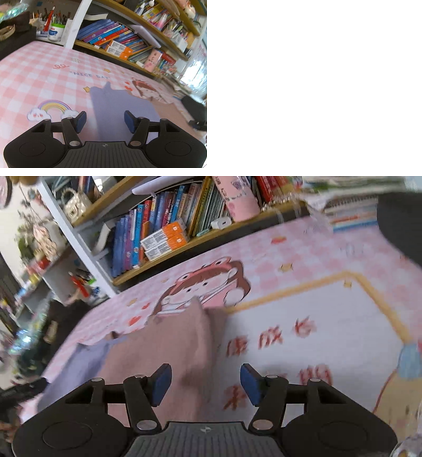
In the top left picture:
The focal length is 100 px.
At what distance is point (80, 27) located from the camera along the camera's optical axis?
546 mm

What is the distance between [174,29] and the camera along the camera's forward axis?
0.536 meters

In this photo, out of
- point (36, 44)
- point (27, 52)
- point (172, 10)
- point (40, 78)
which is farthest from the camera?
point (172, 10)

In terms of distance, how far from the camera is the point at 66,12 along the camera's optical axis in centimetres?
57.7

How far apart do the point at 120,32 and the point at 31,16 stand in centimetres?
62.4

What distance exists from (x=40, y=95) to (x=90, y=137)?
12.6 cm

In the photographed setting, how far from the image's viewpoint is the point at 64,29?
504mm

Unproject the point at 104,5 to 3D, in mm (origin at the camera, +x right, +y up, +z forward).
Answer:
(4, 481, 506)

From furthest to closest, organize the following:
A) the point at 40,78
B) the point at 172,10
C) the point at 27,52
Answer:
the point at 172,10 > the point at 27,52 > the point at 40,78

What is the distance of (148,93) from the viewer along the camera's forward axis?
0.444 m

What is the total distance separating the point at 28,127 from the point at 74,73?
21.7 cm

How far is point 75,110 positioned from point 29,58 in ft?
0.789

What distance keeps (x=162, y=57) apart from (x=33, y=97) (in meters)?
0.908

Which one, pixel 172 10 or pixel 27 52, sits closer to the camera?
pixel 27 52

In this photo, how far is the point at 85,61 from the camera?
444 millimetres

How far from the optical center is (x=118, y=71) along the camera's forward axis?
1.675 ft

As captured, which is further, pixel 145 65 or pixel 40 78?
pixel 145 65

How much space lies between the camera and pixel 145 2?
46.9cm

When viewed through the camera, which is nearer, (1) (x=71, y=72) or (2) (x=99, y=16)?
(1) (x=71, y=72)

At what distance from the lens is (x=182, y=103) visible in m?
0.607

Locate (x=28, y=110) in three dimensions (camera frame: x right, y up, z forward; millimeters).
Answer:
(-129, -45, 141)

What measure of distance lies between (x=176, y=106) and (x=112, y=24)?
613 mm

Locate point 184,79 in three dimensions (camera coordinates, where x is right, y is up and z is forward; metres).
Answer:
(1.287, 0.081, 1.301)
